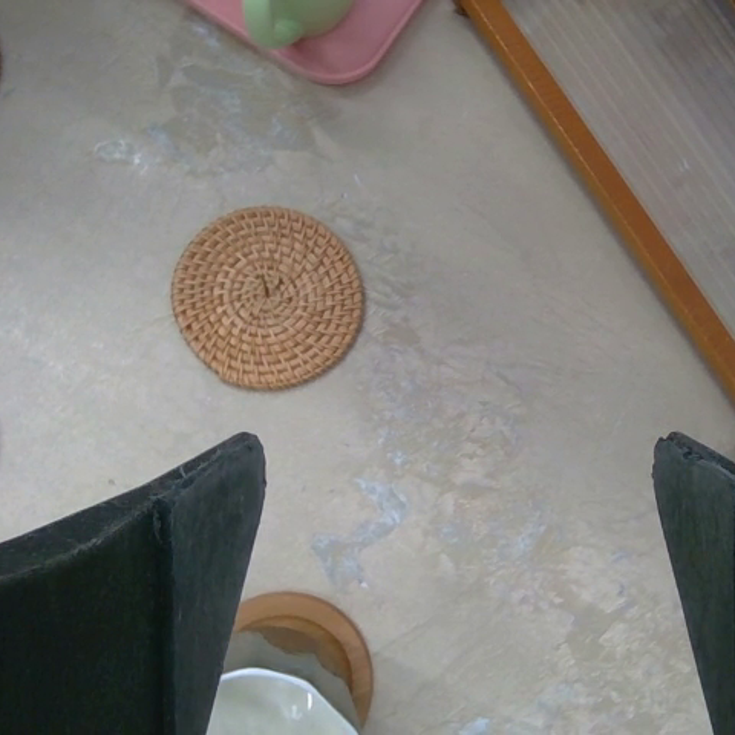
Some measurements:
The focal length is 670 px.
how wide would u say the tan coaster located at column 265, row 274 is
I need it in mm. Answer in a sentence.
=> The tan coaster located at column 265, row 274 is roughly 97 mm across.
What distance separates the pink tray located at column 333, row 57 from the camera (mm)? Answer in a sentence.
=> The pink tray located at column 333, row 57 sits 380 mm from the camera.
